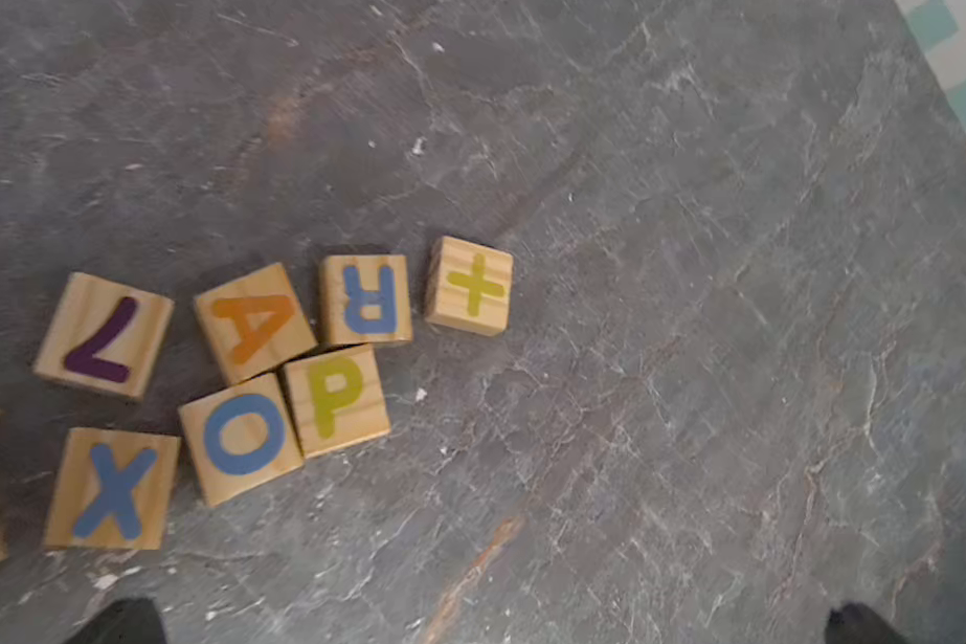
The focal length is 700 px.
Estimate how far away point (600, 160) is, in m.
0.33
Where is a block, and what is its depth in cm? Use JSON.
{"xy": [253, 324], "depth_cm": 23.1}
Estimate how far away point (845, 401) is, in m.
0.35
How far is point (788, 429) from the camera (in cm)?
33.2
